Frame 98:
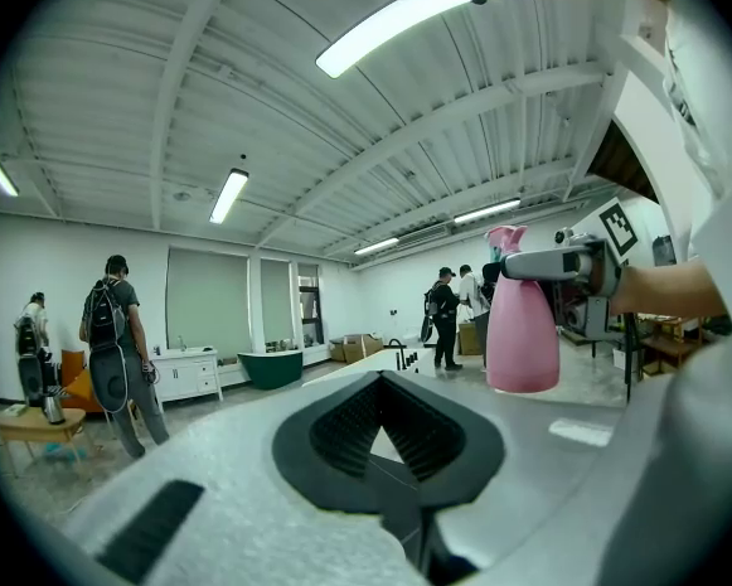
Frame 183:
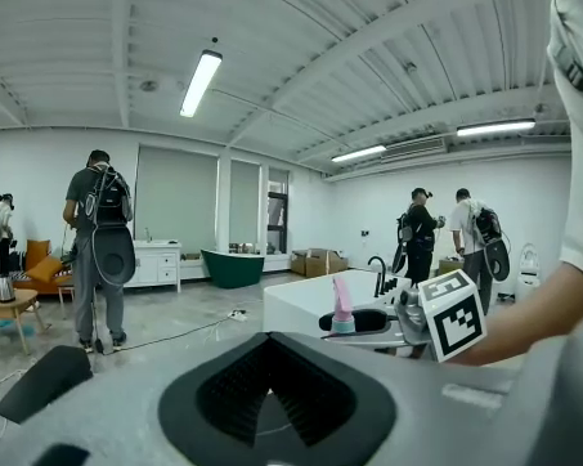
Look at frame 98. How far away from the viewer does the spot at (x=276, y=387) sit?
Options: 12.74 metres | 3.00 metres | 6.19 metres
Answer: 3.00 metres
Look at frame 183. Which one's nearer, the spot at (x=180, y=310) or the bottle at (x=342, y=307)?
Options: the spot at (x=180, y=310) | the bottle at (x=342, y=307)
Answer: the bottle at (x=342, y=307)
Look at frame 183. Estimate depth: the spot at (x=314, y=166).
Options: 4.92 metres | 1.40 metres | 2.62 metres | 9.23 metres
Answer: 4.92 metres
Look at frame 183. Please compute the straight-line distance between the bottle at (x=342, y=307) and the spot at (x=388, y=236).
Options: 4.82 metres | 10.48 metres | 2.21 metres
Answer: 4.82 metres
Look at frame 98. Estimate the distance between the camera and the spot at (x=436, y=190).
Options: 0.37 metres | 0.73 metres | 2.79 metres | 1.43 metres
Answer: 2.79 metres
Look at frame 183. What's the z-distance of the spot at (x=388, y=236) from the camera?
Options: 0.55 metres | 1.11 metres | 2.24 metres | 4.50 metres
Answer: 4.50 metres
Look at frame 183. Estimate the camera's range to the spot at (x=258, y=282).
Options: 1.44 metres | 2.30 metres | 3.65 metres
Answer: 3.65 metres
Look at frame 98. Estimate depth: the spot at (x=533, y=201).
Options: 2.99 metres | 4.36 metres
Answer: 2.99 metres
